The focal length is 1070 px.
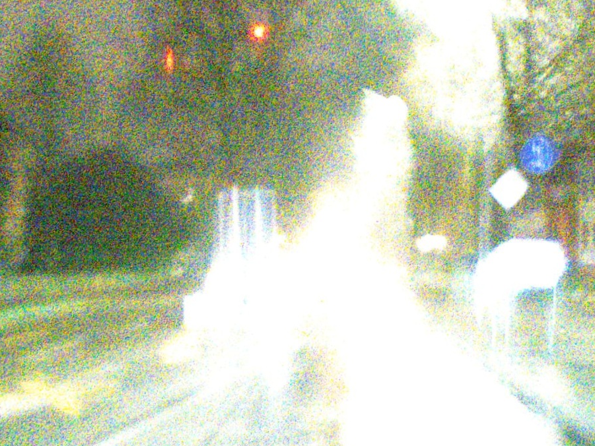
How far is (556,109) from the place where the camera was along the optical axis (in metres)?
18.9

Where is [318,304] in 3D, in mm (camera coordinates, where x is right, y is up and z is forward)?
(493, -1824, 24977)

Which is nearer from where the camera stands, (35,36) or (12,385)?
(12,385)

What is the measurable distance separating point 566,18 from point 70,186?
42.5 metres

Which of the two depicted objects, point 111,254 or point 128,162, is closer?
point 111,254

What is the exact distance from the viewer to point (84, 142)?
52.8 meters

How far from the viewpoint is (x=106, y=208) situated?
56967 millimetres

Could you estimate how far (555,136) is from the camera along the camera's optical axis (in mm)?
19048

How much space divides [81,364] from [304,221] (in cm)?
1057

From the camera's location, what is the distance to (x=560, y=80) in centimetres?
2319

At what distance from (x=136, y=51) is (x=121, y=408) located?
3125 cm

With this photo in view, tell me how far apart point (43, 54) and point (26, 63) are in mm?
1014

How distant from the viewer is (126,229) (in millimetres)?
56571

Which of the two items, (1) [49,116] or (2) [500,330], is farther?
(1) [49,116]

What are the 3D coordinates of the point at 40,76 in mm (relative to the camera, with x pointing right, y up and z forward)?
(-12998, 7098, 54741)

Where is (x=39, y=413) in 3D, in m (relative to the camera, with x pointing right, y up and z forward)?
(-2.54, -1.79, 10.56)

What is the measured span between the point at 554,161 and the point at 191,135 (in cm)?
2478

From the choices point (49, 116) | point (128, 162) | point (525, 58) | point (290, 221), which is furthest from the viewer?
point (128, 162)

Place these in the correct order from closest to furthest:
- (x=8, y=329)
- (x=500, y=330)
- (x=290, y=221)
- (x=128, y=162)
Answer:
(x=500, y=330)
(x=8, y=329)
(x=290, y=221)
(x=128, y=162)

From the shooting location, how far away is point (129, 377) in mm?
13803

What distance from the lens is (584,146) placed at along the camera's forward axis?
18.9 m

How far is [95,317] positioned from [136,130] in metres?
15.8

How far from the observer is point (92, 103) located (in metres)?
55.0
